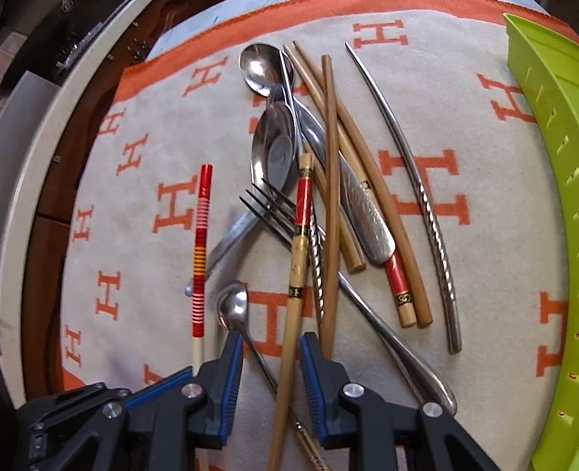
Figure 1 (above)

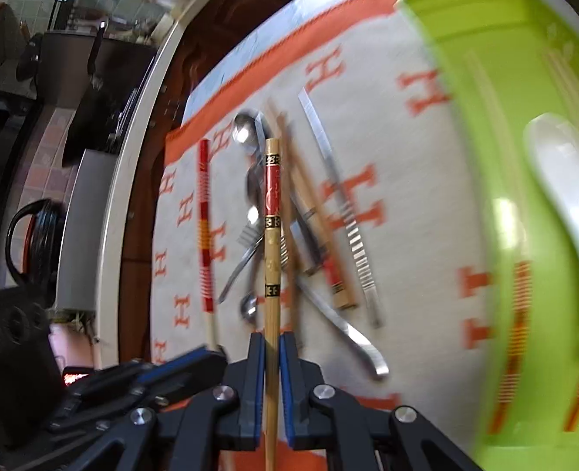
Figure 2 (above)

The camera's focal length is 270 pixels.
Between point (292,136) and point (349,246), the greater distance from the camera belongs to point (292,136).
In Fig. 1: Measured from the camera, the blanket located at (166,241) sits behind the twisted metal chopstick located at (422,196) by 6.2 centimeters.
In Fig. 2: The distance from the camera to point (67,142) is 53.2 centimeters.
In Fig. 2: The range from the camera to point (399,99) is 16.6 centimeters.
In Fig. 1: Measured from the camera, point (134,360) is 16.9 centimeters away.
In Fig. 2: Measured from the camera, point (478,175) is 12.2 centimeters away.
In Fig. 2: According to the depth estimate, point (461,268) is 12.1 centimeters from the camera.
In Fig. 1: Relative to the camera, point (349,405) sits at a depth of 6.9 centimeters.
